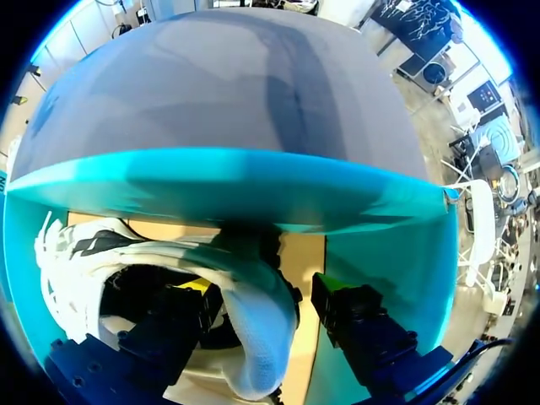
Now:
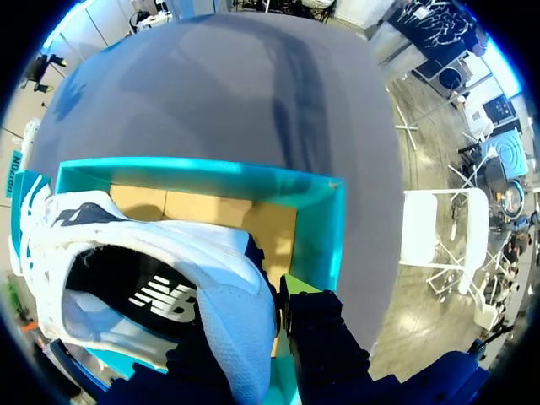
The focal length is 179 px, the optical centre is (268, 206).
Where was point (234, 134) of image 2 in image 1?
[221, 131]
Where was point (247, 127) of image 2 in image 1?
[240, 121]
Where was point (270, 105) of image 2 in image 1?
[269, 92]
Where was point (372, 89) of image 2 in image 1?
[380, 79]
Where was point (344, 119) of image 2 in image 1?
[362, 110]
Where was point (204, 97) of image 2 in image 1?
[180, 88]
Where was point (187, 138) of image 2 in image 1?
[155, 143]
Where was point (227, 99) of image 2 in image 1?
[210, 87]
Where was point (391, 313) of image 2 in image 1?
hidden
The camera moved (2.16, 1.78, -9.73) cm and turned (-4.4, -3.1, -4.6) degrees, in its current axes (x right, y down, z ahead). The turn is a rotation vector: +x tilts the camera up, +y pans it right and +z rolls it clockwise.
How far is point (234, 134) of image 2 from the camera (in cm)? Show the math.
Same point in image 1: (221, 131)
Lens distortion: too large to triangulate
Depth by eye: about 27.8 cm
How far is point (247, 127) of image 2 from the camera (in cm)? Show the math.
Same point in image 1: (240, 121)
Lens distortion: too large to triangulate
Depth by eye: about 28.1 cm
